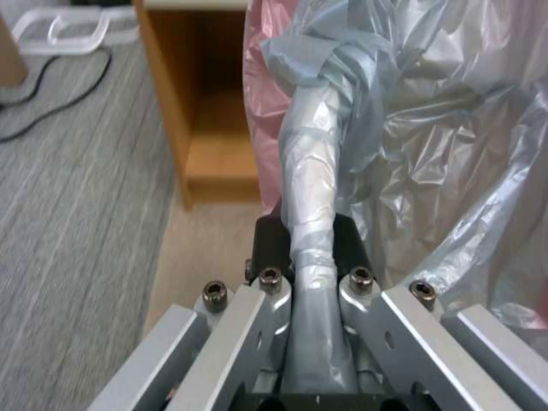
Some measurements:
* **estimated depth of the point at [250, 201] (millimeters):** 517
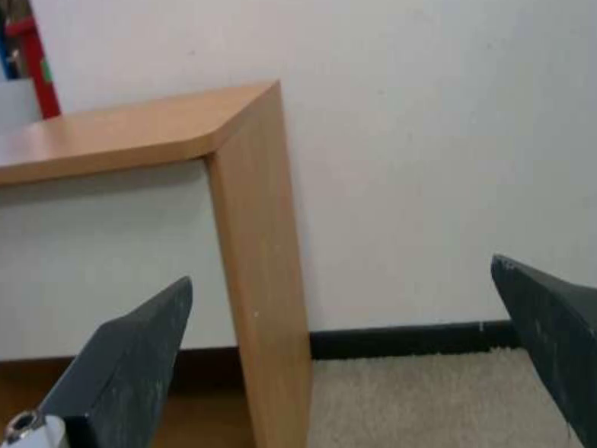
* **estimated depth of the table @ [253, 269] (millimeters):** 410
